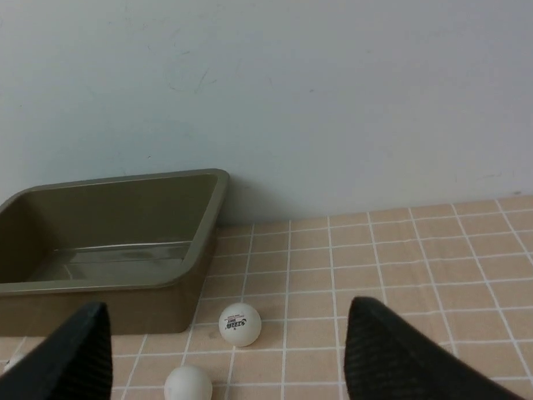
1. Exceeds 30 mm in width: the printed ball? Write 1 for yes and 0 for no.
1
